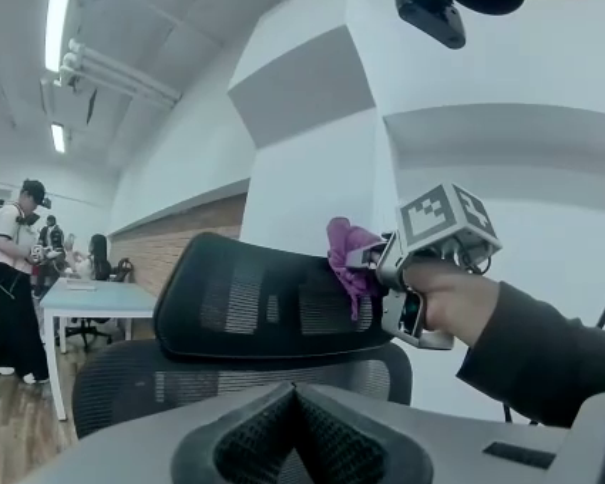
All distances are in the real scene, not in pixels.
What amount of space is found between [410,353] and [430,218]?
1.473 feet

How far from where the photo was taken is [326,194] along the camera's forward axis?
1.704ft

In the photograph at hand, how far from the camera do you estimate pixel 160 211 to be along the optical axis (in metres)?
1.454

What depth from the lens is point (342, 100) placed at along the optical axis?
497mm

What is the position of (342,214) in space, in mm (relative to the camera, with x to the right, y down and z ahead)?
(89, -63, 481)

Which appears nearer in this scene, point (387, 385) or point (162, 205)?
point (387, 385)

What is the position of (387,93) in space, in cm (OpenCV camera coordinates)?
(22.7, -40.4, 51.6)

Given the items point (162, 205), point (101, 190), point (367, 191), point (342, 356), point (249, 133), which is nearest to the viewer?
point (342, 356)

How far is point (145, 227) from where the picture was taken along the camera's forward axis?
2029 millimetres

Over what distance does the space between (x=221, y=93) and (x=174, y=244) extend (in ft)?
3.744

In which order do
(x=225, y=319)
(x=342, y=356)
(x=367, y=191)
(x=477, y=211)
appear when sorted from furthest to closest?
(x=367, y=191), (x=342, y=356), (x=225, y=319), (x=477, y=211)

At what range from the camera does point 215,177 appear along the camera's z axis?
101.5 centimetres

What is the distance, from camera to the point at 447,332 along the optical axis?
0.190m

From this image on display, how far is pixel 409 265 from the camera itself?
8.67 inches

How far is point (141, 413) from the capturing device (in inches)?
5.92

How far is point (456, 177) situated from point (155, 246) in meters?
2.147

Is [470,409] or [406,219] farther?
[470,409]

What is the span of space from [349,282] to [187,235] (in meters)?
1.377

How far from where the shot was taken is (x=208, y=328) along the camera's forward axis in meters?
0.222

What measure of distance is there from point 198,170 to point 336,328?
120.1 centimetres

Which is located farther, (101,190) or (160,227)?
(101,190)

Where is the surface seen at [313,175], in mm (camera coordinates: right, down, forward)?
(30, -173, 559)

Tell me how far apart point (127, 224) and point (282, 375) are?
279.2cm
